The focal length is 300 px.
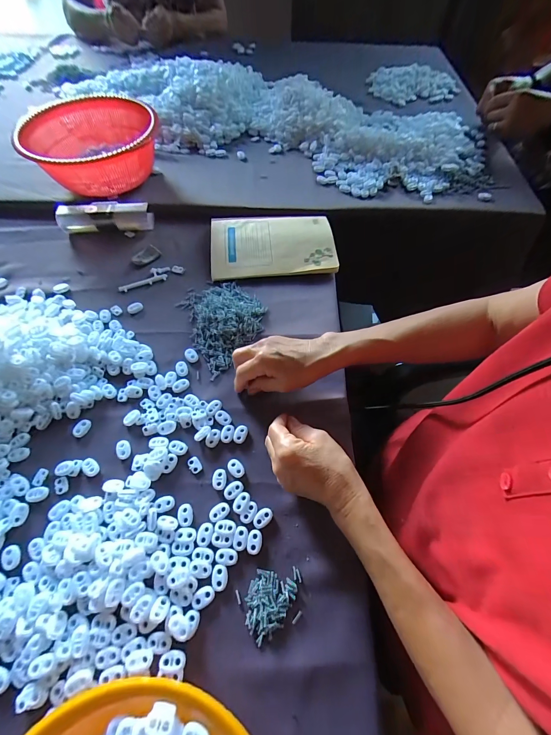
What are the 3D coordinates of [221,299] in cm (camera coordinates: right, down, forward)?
(-8.1, -10.3, 45.9)

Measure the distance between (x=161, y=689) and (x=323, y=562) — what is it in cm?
16.5

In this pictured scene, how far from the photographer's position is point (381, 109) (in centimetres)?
78.2

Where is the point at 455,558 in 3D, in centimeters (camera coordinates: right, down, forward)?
(15.8, 16.7, 25.4)

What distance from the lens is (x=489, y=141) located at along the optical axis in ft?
2.22

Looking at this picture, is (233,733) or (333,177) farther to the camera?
(333,177)

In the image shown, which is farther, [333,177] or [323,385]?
[333,177]

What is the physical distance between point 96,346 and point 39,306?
0.13 metres

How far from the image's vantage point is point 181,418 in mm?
379

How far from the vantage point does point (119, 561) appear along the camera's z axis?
0.30 meters

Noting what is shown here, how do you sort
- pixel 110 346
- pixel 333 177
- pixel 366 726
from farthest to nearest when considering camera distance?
pixel 333 177
pixel 110 346
pixel 366 726

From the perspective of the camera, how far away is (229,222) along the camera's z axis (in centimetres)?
55.7

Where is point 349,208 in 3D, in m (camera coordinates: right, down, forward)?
(0.140, -0.299, 0.570)

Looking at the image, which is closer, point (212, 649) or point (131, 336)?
point (212, 649)

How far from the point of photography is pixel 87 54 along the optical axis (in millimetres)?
997

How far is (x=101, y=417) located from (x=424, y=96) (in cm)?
110.7

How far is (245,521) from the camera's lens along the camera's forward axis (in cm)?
32.2

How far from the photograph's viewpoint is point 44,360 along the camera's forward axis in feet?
1.31

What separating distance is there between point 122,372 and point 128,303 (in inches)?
4.96

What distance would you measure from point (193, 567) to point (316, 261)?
45.7 cm

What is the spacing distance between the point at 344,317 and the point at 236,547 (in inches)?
26.12

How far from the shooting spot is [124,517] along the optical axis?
0.32 metres

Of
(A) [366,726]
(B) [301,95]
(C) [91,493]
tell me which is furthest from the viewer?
(B) [301,95]
